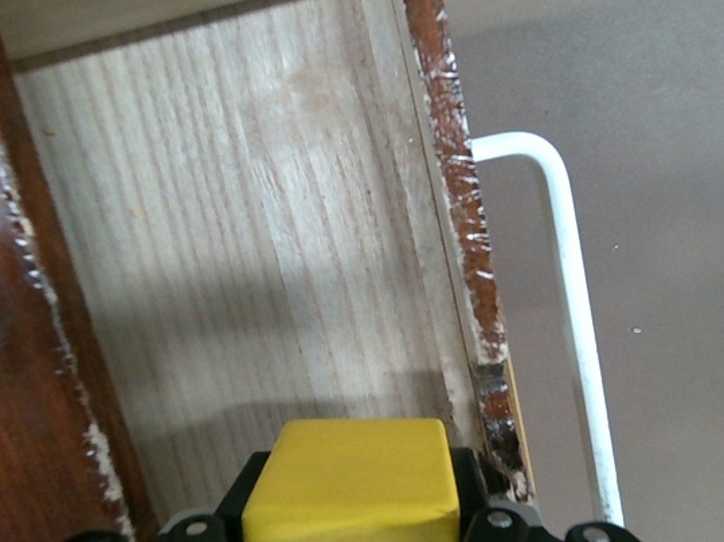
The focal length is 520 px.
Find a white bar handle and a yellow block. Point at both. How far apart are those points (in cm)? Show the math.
White bar handle: at (519, 142), depth ≈ 16.6 cm
Yellow block: at (352, 510), depth ≈ 12.0 cm
Gap across the image ≈ 11.0 cm
Depth gap = 16.6 - 12.0 = 4.6 cm
Straight-line distance = sqrt(gap across the image^2 + depth gap^2) = sqrt(11.0^2 + 4.6^2) = 11.9 cm
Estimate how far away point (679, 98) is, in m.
0.30
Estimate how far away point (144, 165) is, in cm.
19.8
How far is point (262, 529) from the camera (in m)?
0.12
